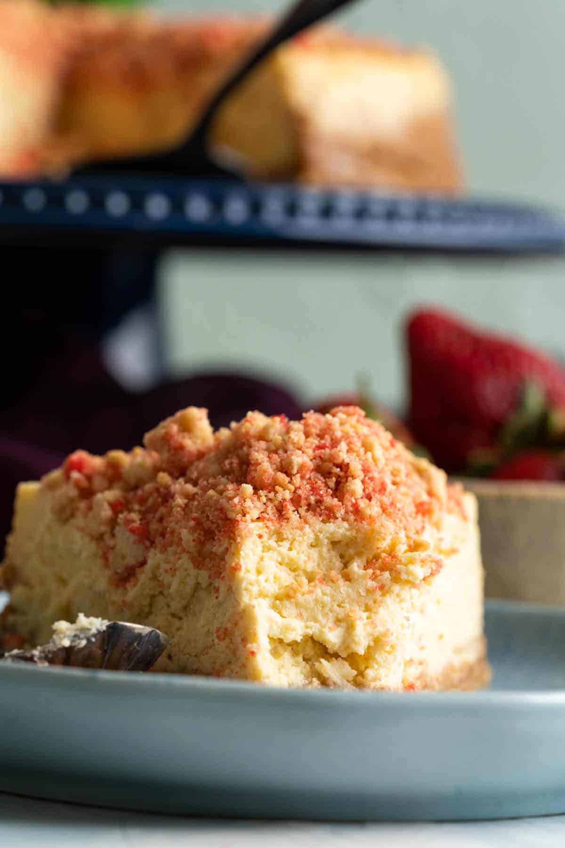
Distance of the cheesecake slice top crust near (x=257, y=488) relative to the surface at (x=246, y=671)?
Answer:
About 3.3 cm
Distance of the surface at (x=499, y=516) relative to the surface at (x=445, y=618)?
Answer:
About 8.3 cm
How far away from the viewer does the cheesecake slice top crust sit?
Answer:
About 36.2 cm
Tell me the distance from the viewpoint to the surface at (x=336, y=631).
Answer:
About 35.8 cm
Quick one: depth of the surface at (x=445, y=618)?
Answer:
About 38.1 cm
Which one is closer to the lens, the surface at (x=246, y=671) or the surface at (x=499, y=516), in this image?
Answer:
The surface at (x=246, y=671)
